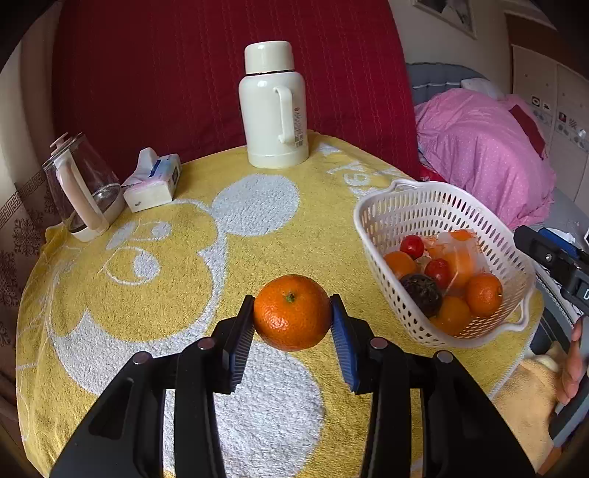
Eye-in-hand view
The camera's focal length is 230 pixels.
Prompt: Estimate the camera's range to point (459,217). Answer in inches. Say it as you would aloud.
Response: eight inches

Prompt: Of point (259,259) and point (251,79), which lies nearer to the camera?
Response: point (259,259)

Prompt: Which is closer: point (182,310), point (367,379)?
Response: point (367,379)

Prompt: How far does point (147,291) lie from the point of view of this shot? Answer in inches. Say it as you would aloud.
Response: nine inches

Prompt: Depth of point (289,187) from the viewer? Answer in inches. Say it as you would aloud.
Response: thirteen inches

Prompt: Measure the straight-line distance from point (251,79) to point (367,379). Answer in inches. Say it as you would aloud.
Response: sixteen inches

